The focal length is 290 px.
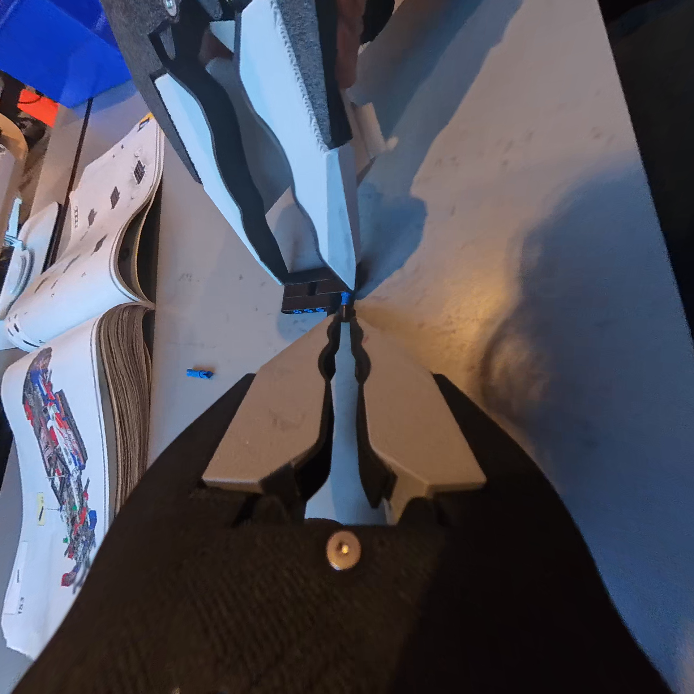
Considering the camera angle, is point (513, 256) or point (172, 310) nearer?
point (513, 256)

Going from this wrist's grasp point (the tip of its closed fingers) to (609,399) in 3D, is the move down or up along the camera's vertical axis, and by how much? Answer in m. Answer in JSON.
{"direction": "down", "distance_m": 0.033}

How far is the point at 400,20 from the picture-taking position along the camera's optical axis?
0.181m

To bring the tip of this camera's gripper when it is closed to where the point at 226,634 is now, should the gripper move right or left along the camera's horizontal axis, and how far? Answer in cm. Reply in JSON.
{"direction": "left", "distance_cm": 1.7}

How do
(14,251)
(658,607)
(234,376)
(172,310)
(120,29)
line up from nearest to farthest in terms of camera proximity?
1. (658,607)
2. (120,29)
3. (234,376)
4. (172,310)
5. (14,251)

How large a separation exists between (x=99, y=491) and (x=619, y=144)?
0.342m

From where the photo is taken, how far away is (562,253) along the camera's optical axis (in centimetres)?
11.6

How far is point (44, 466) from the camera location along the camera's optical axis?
0.846 ft

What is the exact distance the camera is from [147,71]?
11.9 centimetres

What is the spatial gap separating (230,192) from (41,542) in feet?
1.120

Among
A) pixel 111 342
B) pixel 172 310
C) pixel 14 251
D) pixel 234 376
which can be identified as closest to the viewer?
pixel 234 376

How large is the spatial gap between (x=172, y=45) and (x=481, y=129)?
0.441ft

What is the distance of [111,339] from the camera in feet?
0.713

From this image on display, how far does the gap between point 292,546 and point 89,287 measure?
29.9 centimetres

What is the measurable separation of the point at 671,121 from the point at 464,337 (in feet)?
0.637

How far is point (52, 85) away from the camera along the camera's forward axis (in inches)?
18.10

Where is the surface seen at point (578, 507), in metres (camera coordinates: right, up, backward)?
(0.079, -0.055, -0.099)

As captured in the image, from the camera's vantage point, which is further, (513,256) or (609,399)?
(513,256)

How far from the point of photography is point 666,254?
10.1 centimetres

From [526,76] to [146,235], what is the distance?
320 millimetres

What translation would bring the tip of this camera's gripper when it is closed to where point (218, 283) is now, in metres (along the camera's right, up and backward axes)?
(-0.096, 0.032, -0.066)

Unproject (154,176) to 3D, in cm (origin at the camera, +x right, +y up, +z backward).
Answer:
(-19.8, 17.6, -30.0)

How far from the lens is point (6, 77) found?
1433mm

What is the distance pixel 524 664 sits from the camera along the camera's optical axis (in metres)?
0.039

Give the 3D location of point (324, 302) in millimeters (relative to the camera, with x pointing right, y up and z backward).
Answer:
(-12, 24, -158)

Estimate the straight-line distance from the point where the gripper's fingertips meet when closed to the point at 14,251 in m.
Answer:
0.659
